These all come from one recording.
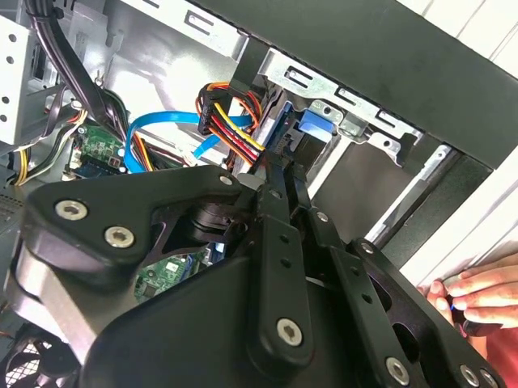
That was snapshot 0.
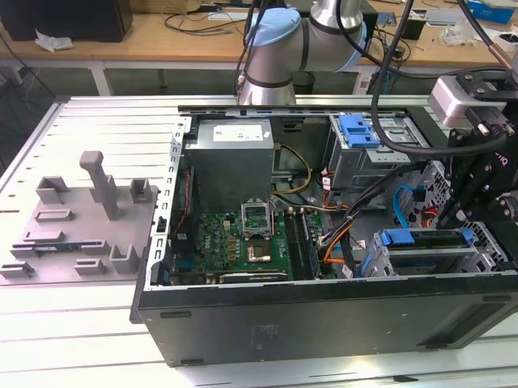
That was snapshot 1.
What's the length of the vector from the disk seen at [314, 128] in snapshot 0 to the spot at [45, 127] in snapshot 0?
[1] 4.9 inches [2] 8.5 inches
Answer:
2
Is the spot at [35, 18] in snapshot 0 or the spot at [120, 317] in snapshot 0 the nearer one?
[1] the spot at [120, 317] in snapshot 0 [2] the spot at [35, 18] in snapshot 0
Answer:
1
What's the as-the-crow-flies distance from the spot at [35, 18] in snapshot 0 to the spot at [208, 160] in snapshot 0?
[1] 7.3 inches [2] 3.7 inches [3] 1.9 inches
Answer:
1
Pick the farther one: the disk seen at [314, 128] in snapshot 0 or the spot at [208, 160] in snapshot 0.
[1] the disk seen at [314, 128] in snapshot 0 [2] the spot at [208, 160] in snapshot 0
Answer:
2
